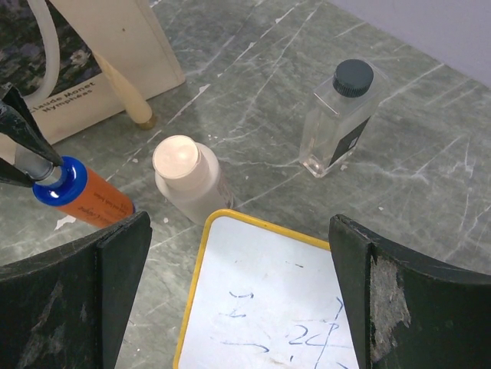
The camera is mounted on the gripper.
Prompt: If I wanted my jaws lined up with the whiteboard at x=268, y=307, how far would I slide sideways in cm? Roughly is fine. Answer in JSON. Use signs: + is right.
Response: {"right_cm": 2}

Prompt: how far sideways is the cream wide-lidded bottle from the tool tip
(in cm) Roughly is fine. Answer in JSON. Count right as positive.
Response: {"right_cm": -6}

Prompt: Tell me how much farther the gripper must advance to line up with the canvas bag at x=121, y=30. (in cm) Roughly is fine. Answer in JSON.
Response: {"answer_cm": 33}

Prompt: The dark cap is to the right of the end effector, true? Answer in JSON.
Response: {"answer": true}

